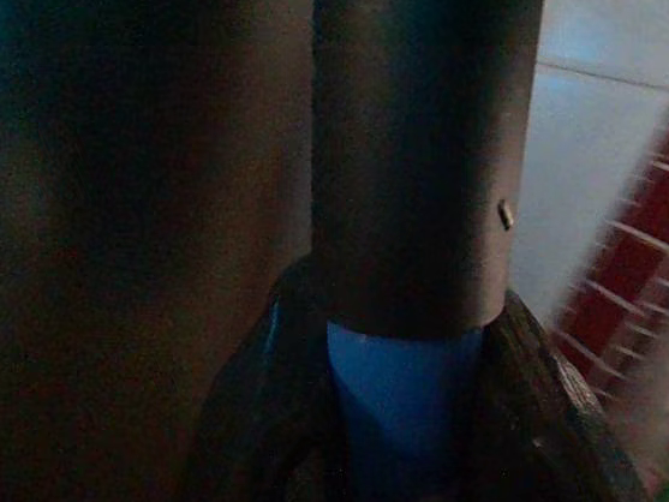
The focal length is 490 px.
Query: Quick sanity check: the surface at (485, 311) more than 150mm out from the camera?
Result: No.
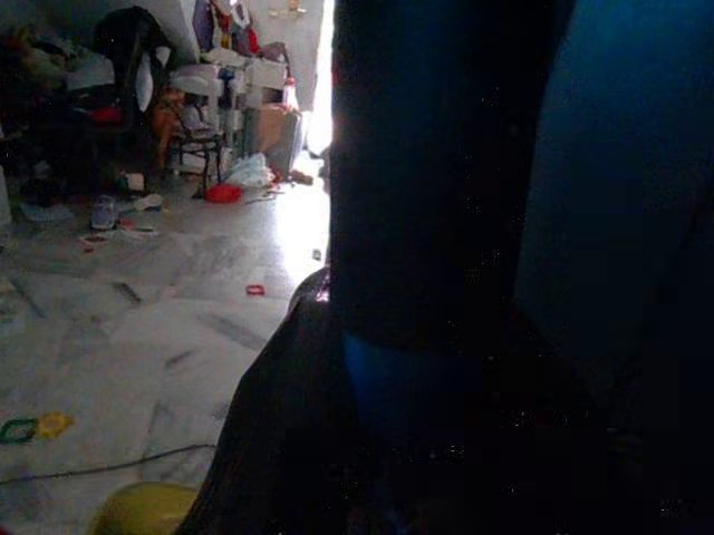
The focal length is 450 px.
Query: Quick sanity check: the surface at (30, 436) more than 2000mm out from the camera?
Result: No.
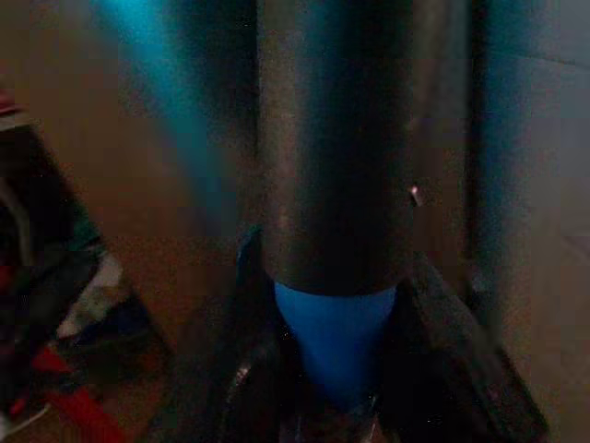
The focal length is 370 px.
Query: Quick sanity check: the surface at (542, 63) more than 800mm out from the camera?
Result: No.
